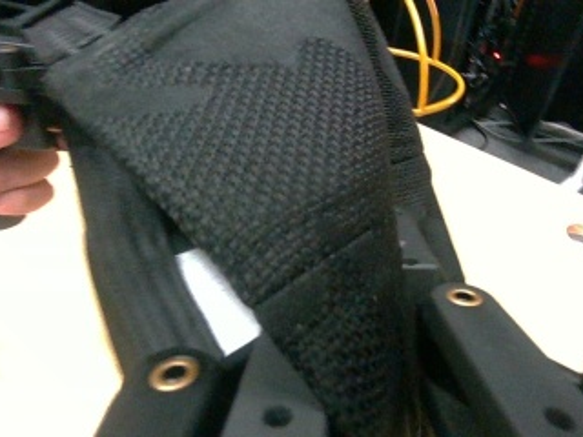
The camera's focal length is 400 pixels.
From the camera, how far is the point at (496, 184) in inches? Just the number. 20
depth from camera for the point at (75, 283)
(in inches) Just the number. 15
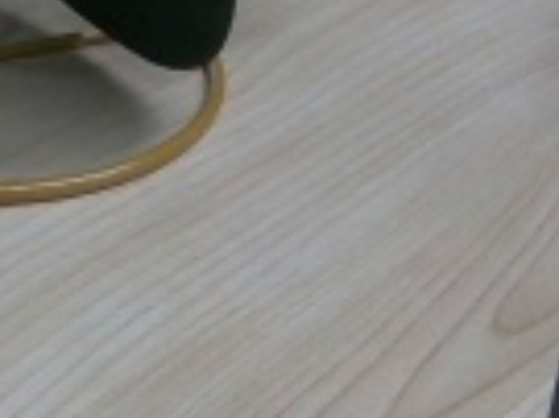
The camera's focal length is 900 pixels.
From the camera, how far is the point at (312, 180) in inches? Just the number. 10
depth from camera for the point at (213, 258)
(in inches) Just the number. 9
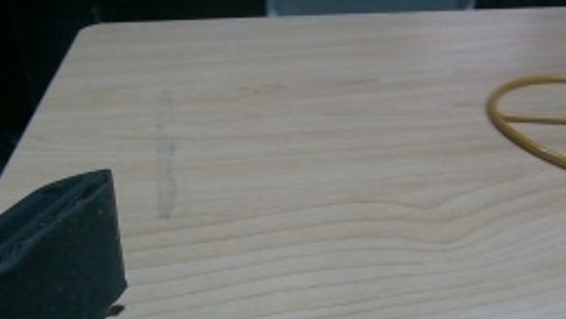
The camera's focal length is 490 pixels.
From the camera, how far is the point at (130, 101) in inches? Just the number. 13
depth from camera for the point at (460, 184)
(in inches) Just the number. 10
